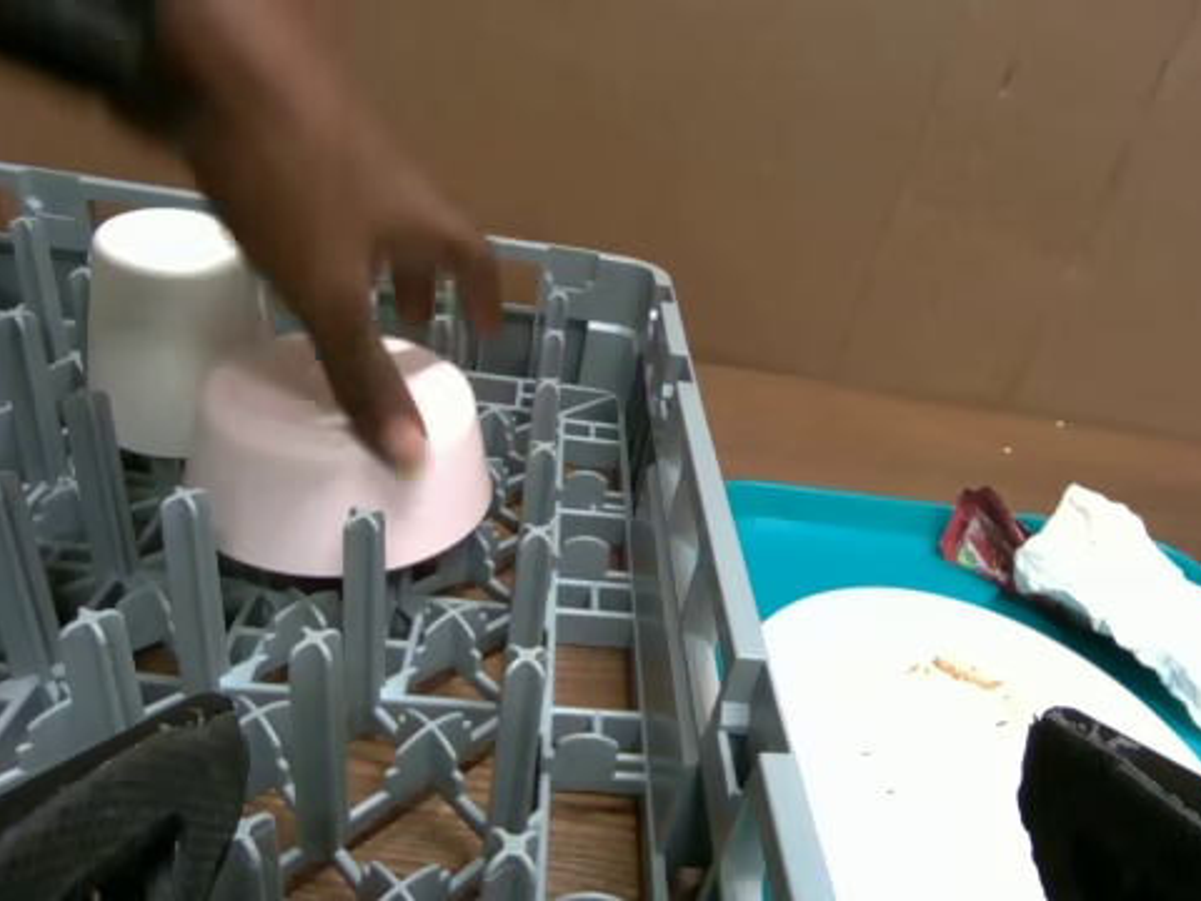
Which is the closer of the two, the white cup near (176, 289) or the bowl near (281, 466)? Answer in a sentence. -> Weighing the white cup near (176, 289) against the bowl near (281, 466) for camera distance, the nearer is the bowl.
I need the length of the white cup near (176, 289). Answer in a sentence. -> The estimate for the length of the white cup near (176, 289) is 0.105 m.
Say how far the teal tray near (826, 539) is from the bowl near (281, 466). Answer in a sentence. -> The vector from the teal tray near (826, 539) to the bowl near (281, 466) has a length of 0.283 m.
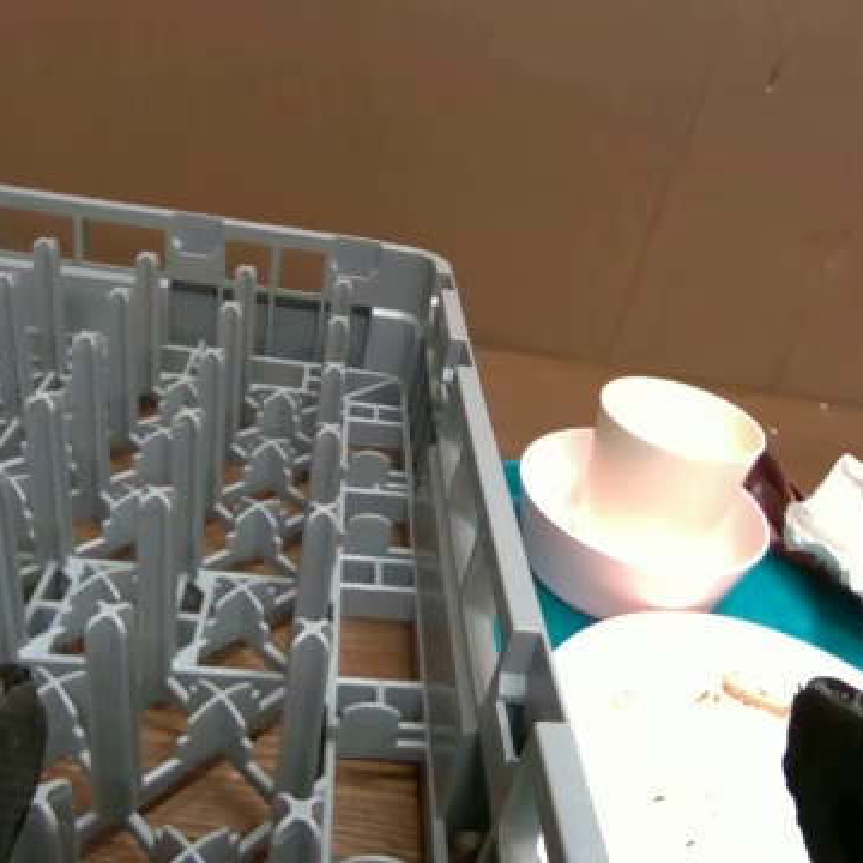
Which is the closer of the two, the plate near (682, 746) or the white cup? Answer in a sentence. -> Weighing the plate near (682, 746) against the white cup for camera distance, the nearer is the plate.
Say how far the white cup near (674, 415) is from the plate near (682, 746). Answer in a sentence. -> The vector from the white cup near (674, 415) to the plate near (682, 746) has a length of 0.150 m.
